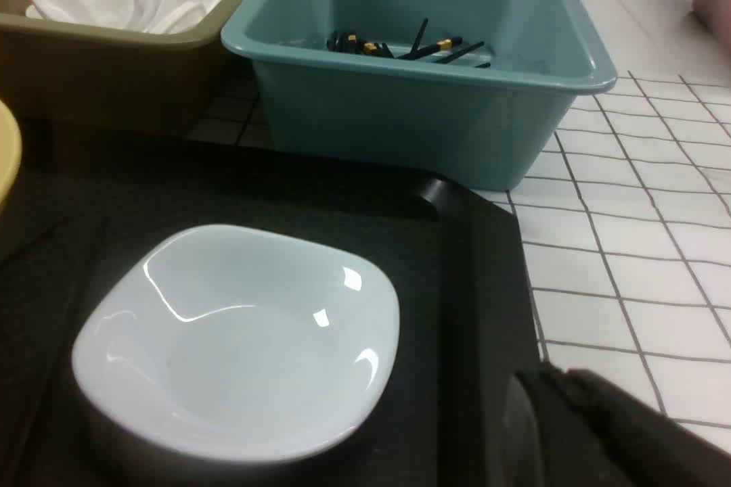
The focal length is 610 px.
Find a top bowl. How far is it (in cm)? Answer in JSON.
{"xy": [237, 340], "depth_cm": 29.8}
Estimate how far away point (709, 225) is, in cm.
42.5
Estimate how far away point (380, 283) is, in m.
0.297
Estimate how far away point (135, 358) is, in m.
0.271
